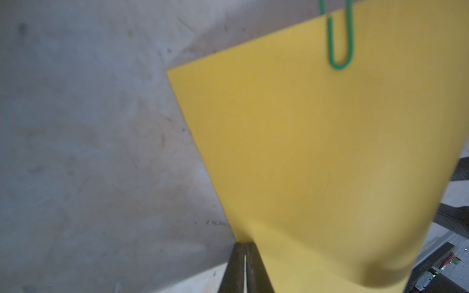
1. Sideways, where's the green paperclip near (336, 66) compared to the fingertips (cm)? Answer in JSON. Positive means right.
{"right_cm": 3.8}
2. Along the line the hand is pointing, how far ahead of the fingertips does the green paperclip near (336, 66) lie (cm)? Answer in JSON.
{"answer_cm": 1.1}
3. Which direction, up or down in its own view, must the hand go to point right at the green paperclip near (336, 66)? Answer in JSON.
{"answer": "up"}
